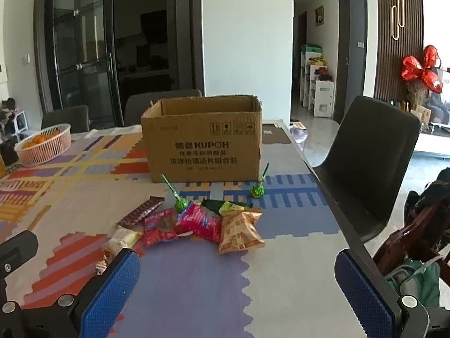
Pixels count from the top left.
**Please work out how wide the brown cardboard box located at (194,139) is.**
232 millimeters

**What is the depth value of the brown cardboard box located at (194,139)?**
441 millimeters

